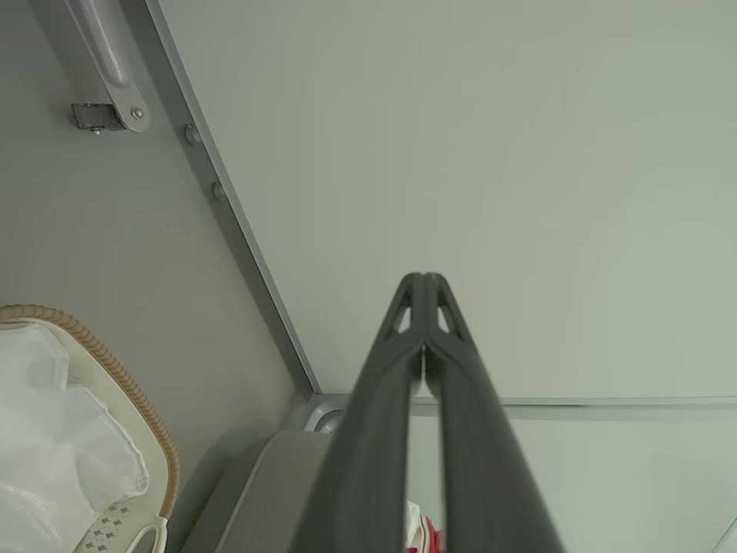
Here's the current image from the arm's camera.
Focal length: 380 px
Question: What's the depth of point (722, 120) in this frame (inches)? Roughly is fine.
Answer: Approx. 17 in

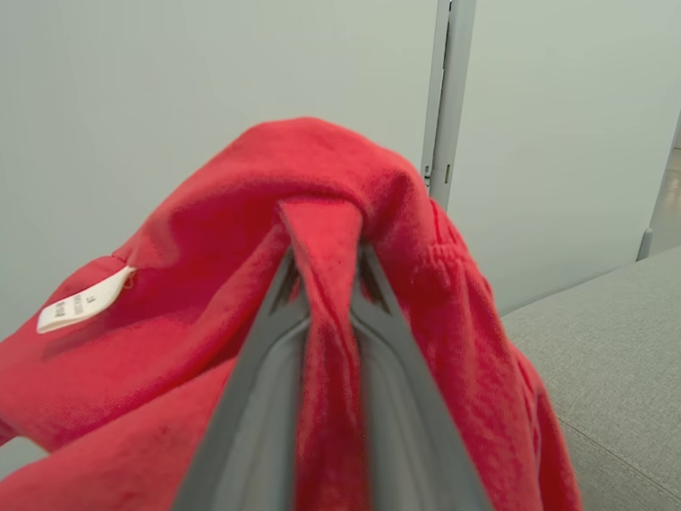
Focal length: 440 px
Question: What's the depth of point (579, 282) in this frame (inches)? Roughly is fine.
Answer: Approx. 48 in

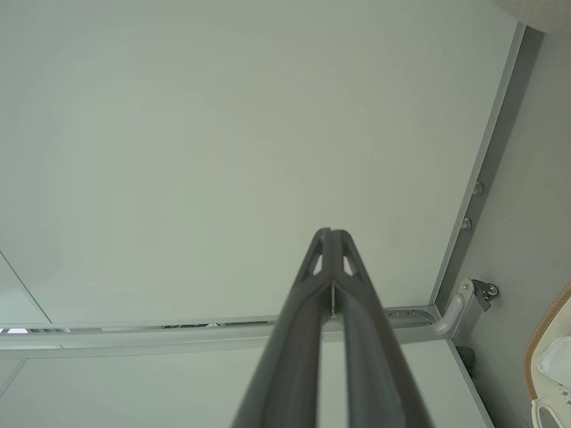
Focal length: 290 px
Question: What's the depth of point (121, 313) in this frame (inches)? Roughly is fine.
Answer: Approx. 35 in

